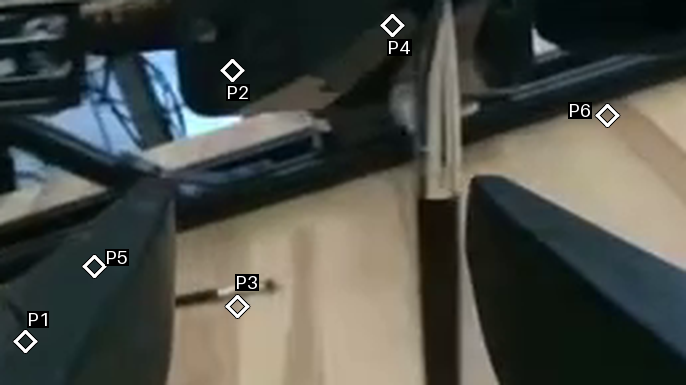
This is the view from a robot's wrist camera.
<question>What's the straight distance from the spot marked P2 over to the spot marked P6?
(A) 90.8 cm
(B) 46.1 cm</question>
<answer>B</answer>
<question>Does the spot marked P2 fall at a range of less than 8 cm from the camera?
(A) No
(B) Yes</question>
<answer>A</answer>
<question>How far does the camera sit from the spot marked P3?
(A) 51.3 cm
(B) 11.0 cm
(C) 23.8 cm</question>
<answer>A</answer>
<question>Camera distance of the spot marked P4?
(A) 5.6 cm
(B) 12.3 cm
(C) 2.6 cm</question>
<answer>B</answer>
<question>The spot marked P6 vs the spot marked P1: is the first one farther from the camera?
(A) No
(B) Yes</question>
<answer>B</answer>
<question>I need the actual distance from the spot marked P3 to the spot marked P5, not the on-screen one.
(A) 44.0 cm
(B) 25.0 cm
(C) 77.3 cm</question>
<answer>A</answer>
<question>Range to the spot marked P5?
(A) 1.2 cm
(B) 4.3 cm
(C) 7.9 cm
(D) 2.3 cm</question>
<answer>C</answer>
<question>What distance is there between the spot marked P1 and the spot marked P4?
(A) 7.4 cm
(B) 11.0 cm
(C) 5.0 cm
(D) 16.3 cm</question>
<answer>A</answer>
